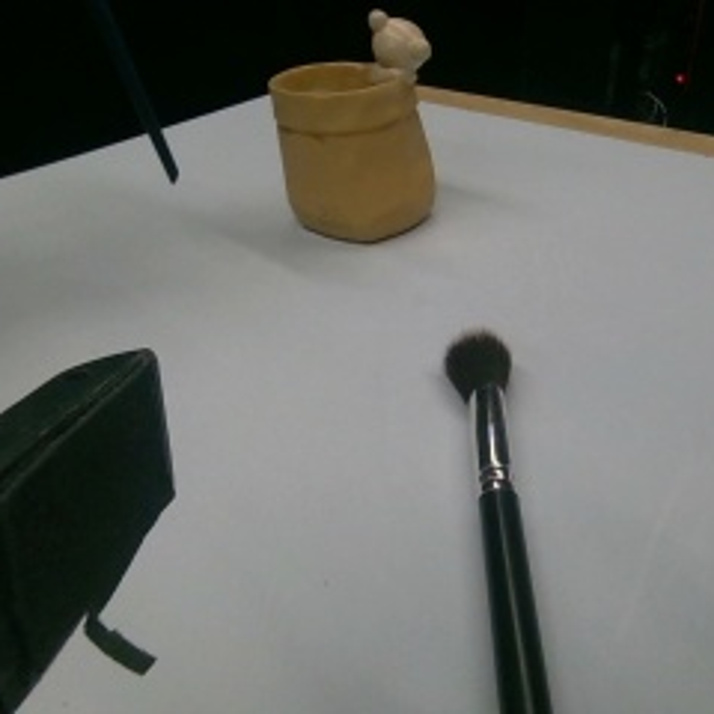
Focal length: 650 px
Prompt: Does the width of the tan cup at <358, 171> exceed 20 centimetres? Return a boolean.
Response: False

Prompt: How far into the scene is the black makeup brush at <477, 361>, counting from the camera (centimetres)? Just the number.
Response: 23.1

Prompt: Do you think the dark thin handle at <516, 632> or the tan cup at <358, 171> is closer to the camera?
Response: dark thin handle

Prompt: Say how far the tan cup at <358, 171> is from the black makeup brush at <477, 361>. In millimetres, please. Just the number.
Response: 144

